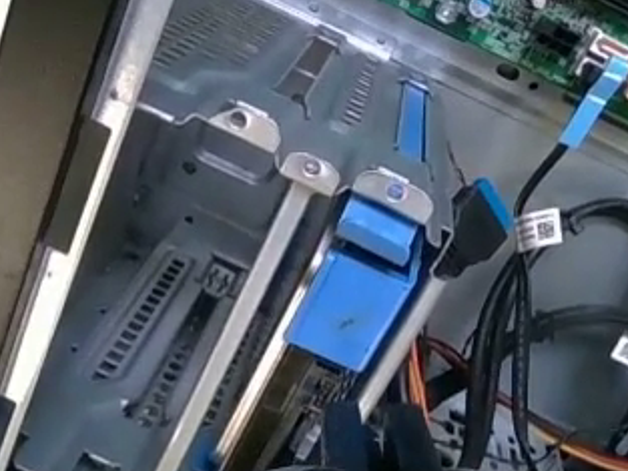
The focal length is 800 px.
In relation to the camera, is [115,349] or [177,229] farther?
[177,229]

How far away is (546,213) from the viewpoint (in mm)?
287

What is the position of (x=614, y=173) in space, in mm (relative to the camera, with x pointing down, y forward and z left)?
(-25, 320, -122)

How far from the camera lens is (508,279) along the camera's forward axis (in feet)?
1.02

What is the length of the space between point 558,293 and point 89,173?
0.783ft

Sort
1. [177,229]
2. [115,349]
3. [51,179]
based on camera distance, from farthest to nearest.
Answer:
[177,229]
[115,349]
[51,179]

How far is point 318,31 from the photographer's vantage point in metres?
0.30

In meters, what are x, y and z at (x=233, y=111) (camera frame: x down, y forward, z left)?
(-0.026, 0.167, 0.017)

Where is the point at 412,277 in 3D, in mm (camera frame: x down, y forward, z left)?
(9, 181, -22)

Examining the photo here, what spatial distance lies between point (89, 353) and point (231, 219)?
104mm

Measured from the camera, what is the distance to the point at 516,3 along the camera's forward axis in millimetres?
285

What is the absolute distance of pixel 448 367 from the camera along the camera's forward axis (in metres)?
0.35

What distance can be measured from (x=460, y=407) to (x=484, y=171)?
0.371ft

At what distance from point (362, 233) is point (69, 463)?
0.388 feet

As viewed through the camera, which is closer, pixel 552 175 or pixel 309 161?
pixel 309 161

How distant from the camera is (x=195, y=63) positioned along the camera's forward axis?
0.664ft

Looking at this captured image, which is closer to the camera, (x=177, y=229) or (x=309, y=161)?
(x=309, y=161)

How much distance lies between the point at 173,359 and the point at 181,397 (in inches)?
0.75

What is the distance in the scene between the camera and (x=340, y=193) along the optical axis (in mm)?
173

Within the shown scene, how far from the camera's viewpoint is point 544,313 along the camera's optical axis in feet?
1.07

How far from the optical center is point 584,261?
1.108 ft

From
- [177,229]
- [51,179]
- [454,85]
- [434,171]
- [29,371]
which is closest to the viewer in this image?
[51,179]

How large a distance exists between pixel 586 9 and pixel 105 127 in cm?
19.4
